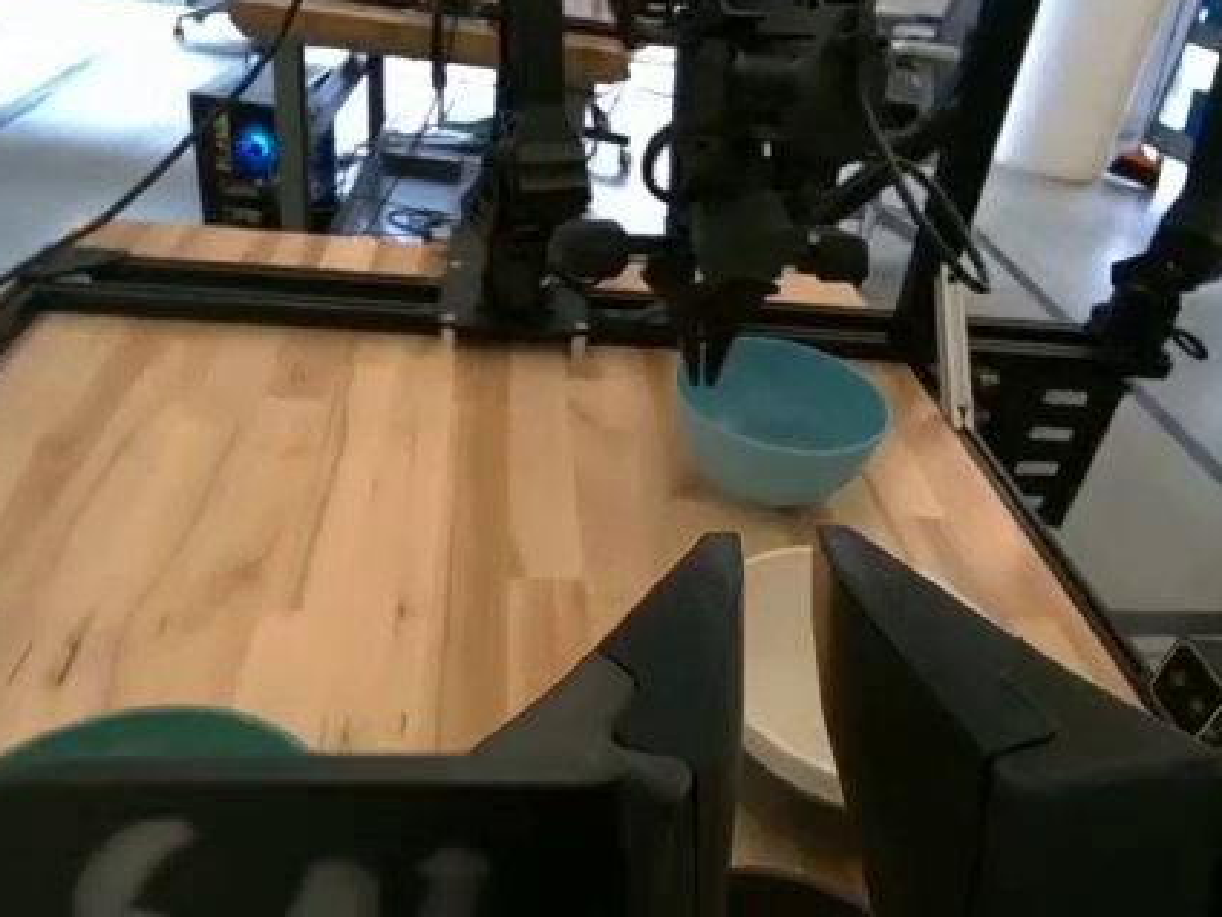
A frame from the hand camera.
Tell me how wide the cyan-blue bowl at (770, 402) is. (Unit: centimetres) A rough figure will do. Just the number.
15
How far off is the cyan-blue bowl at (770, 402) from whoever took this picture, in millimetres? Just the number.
713
